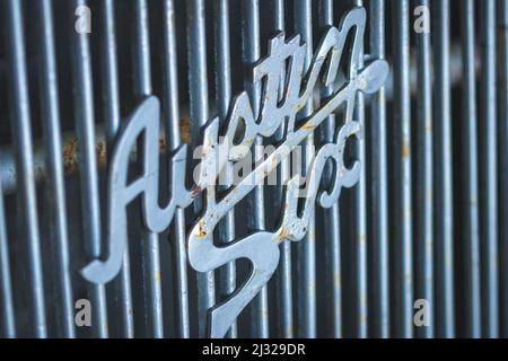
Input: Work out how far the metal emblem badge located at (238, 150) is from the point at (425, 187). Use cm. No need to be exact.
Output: approx. 15 centimetres
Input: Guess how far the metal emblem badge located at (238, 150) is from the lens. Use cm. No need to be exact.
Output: approx. 80 centimetres
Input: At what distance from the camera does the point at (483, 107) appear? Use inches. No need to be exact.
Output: approx. 37 inches
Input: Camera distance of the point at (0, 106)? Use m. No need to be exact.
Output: approx. 0.76 metres
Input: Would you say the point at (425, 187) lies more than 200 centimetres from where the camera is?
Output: no
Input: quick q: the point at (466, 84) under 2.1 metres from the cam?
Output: yes
